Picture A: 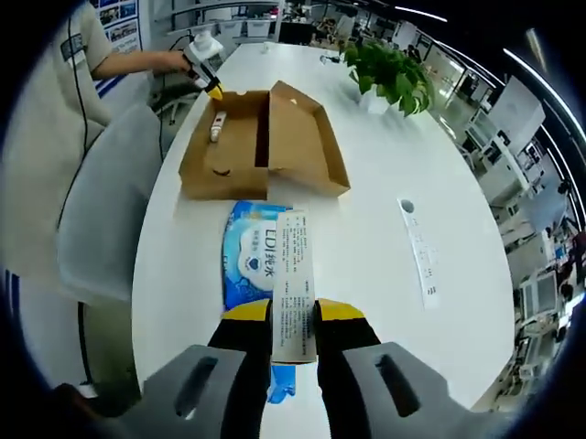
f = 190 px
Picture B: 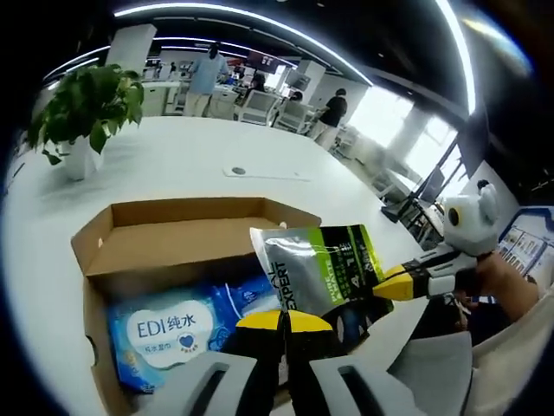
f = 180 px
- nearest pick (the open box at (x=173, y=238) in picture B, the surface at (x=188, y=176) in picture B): The open box at (x=173, y=238) in picture B
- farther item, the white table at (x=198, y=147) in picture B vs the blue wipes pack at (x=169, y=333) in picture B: The white table
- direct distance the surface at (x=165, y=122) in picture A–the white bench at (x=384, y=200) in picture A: 215.6 centimetres
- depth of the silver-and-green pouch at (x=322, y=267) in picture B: 15.5 centimetres
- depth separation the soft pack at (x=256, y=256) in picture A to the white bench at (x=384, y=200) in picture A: 13.8 centimetres
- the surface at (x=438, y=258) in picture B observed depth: 16.4 centimetres
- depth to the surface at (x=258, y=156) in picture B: 61.7 centimetres
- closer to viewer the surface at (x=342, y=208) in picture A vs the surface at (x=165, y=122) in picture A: The surface at (x=342, y=208) in picture A
